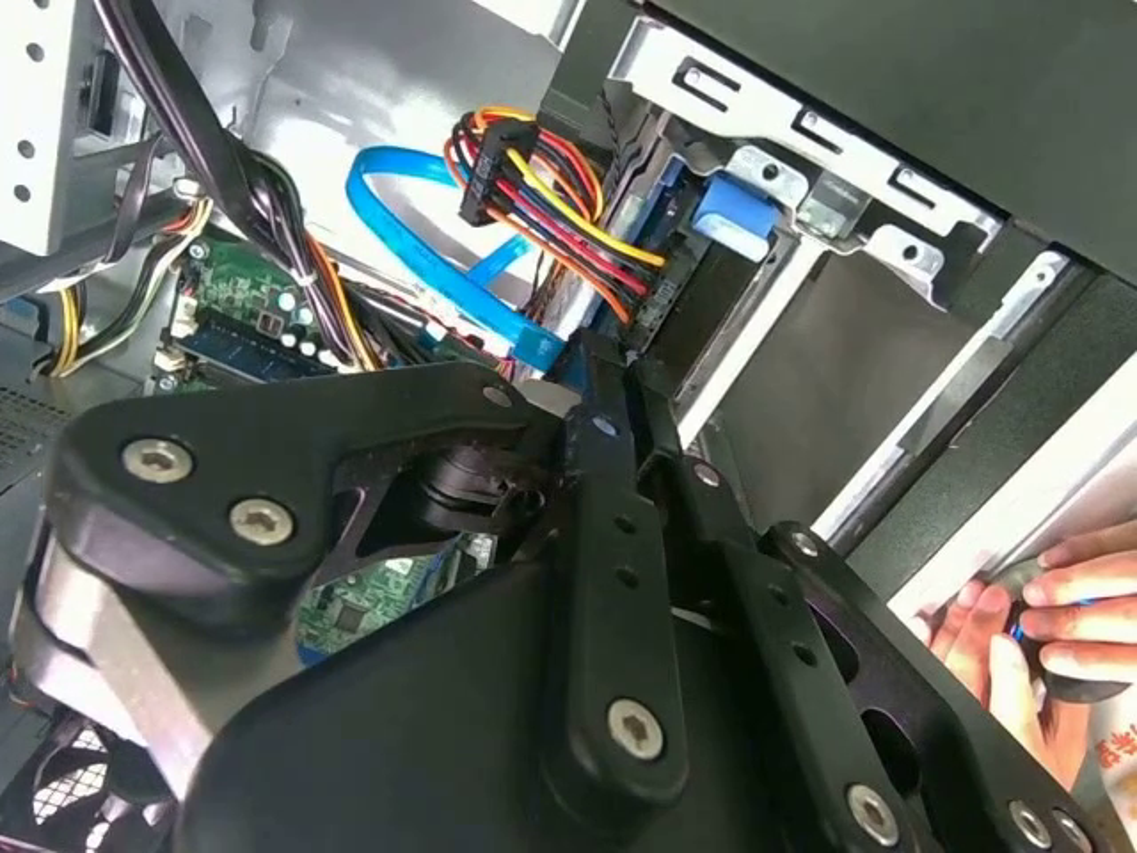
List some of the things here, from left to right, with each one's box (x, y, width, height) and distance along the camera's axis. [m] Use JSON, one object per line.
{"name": "black cable bundle", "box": [76, 236, 105, 123], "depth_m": 0.316}
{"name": "black cable bundle", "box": [94, 0, 265, 363], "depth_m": 0.223}
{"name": "black cable bundle", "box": [103, 133, 60, 132], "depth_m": 0.225}
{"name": "green circuit board", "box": [153, 370, 66, 26], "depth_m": 0.338}
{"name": "green circuit board", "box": [192, 238, 110, 87], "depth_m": 0.311}
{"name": "green circuit board", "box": [297, 556, 136, 100], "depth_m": 0.405}
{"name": "black cable bundle", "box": [348, 283, 89, 83], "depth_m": 0.267}
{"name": "multicolored power cable", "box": [444, 107, 222, 216], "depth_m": 0.155}

